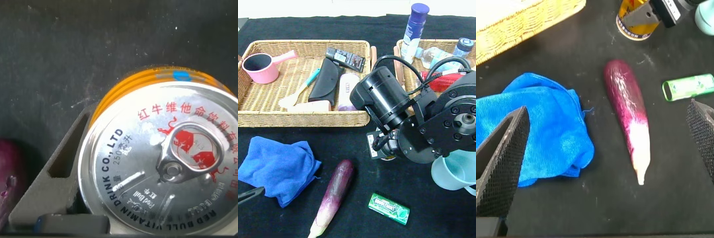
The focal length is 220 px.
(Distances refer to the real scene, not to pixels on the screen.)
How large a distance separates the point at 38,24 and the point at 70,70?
0.106 ft

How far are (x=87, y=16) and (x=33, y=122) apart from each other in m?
0.08

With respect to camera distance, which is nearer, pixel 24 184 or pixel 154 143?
pixel 154 143

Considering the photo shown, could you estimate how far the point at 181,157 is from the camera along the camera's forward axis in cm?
7.2

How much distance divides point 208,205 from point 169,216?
0.01m

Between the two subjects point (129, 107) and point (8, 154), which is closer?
point (129, 107)

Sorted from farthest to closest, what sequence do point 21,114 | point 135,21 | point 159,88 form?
point 21,114, point 135,21, point 159,88

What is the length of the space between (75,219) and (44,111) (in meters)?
0.10

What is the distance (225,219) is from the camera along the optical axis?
73mm

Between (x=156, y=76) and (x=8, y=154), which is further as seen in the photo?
(x=8, y=154)

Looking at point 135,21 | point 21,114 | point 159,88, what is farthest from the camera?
point 21,114

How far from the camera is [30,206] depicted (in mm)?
74

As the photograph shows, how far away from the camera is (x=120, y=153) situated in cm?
7.6

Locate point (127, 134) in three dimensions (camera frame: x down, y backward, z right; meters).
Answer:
(0.005, -0.075, 0.003)

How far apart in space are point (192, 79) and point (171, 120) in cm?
1.6

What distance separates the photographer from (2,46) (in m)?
0.14

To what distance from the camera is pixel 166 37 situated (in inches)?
5.10

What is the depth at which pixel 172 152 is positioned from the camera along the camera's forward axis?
7.3cm

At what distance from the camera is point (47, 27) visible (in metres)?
0.14

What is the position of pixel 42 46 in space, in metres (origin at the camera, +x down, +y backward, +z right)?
(-0.045, -0.141, -0.047)

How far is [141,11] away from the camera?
0.13 meters

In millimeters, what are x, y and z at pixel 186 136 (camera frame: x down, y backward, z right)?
(6, -71, 23)
